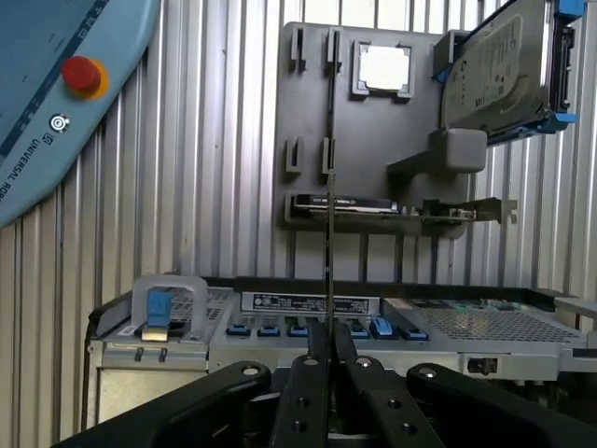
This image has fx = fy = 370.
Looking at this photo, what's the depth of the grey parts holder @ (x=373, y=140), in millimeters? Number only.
388
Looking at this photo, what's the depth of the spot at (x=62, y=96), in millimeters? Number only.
336
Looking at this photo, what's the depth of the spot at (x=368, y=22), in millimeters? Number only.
393
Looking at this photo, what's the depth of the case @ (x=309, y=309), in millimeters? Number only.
379
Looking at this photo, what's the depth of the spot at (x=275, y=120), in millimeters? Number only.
391
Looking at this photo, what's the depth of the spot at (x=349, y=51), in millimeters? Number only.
383
